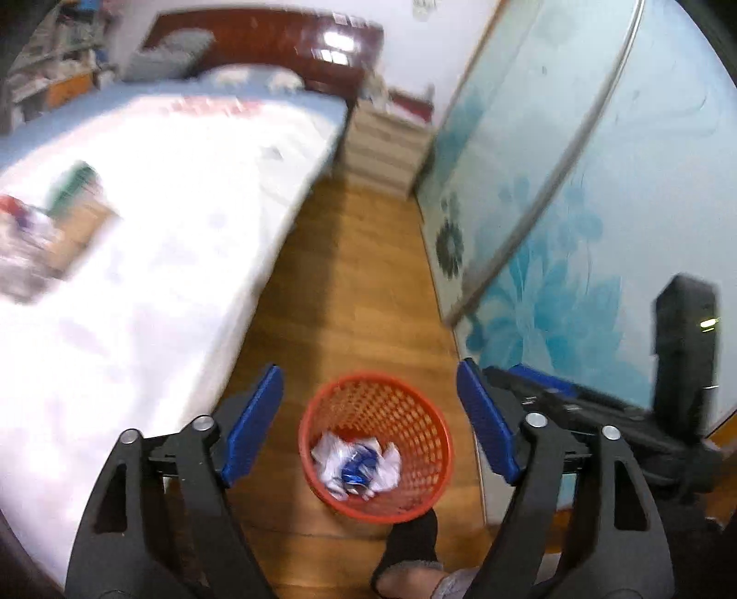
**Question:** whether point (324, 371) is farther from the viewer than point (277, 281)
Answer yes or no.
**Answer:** no

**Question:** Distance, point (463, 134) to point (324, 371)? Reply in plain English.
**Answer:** A string stretched from point (463, 134) to point (324, 371) would measure 1.416 m.

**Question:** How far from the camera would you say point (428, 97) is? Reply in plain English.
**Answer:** The distance from the camera to point (428, 97) is 1.639 m.

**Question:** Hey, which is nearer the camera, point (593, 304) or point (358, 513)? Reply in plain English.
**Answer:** Between point (358, 513) and point (593, 304), the nearer to the camera turns out to be point (358, 513).

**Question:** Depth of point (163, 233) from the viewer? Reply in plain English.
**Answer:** The camera sees point (163, 233) at a depth of 0.219 m.

